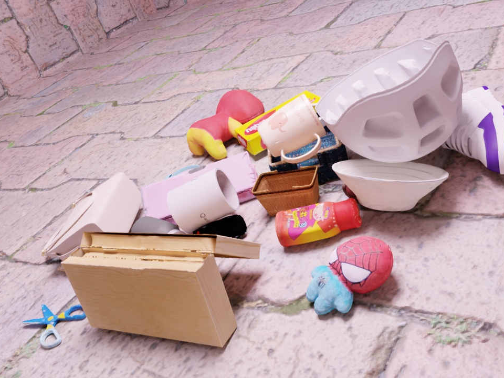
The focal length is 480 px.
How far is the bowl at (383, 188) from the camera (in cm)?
75.3
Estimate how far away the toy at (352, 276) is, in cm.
64.9
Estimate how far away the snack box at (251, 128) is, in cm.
108.7
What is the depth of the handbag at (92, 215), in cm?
96.4
